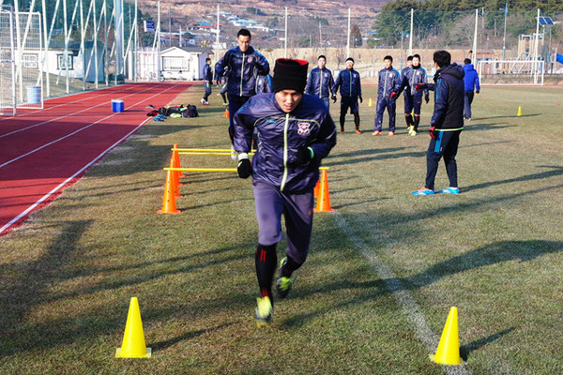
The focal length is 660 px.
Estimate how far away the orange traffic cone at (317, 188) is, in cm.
988.3
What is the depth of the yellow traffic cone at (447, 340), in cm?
438.7
